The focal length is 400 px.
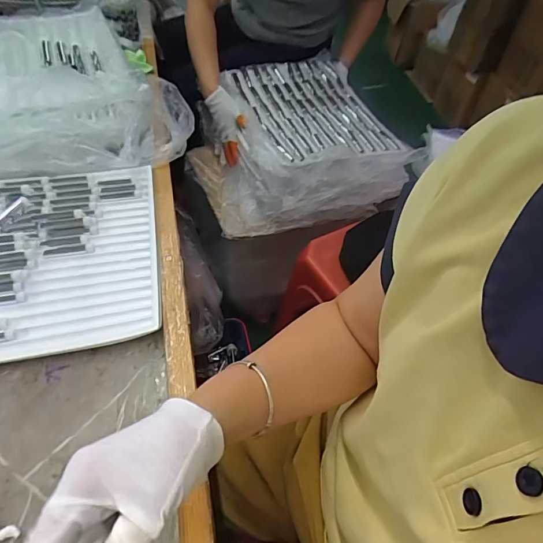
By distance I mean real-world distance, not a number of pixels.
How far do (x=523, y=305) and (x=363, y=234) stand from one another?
655 millimetres

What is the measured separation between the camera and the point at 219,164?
106.6 cm

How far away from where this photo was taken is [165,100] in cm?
79.7

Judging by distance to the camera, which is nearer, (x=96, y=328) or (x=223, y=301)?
(x=96, y=328)

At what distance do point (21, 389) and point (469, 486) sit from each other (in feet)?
1.434

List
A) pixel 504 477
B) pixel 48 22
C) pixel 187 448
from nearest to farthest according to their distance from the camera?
pixel 504 477 → pixel 187 448 → pixel 48 22

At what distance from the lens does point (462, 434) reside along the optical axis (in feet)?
0.725

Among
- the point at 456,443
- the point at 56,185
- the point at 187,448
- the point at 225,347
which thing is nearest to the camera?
the point at 456,443

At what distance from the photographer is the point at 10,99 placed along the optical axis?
0.661 meters

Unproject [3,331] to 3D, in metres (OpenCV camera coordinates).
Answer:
(-0.301, 0.068, 0.455)

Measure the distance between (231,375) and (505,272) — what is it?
0.677 feet

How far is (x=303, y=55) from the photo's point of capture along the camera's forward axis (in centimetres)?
123.2

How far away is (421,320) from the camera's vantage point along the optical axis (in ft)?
0.841

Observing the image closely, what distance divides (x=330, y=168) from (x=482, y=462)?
2.299ft

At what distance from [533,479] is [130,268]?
469 millimetres

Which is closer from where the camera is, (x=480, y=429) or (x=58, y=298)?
(x=480, y=429)

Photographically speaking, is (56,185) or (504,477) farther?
(56,185)

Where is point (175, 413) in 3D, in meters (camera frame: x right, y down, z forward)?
(-0.063, 0.093, 0.265)

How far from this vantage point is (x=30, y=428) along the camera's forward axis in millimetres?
411

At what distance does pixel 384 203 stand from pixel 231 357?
0.632 metres

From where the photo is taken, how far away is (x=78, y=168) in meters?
0.637

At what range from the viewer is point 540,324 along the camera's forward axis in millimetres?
184

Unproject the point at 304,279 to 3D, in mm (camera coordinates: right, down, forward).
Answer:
(70, 18, 874)
